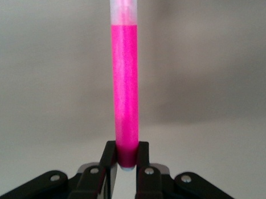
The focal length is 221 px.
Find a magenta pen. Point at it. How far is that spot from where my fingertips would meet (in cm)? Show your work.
Where the fingertips would meet: pixel (128, 155), depth ≈ 16.4 cm
Magenta pen: pixel (125, 80), depth ≈ 13.4 cm
Ahead = object depth - fingertip depth = 13.4 - 16.4 = -3.0 cm
Right of the fingertips ≈ 0.0 cm
Down from the fingertips ≈ -5.6 cm
Straight-line distance = sqrt(ahead^2 + right^2 + down^2) = sqrt((-3.0)^2 + 0.0^2 + (-5.6)^2) = 6.4 cm
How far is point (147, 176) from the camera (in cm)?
11.3
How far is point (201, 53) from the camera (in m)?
0.179
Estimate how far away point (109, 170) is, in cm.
12.6
